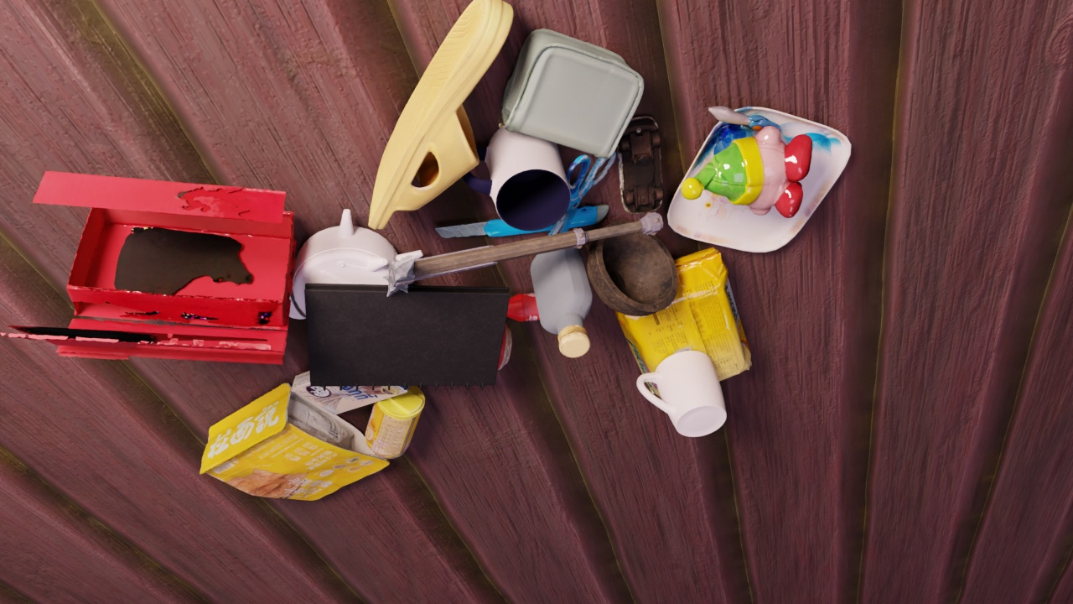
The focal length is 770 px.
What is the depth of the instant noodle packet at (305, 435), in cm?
113.0
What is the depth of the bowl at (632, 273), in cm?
94.0
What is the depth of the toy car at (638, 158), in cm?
87.5
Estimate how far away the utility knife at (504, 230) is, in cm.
92.1
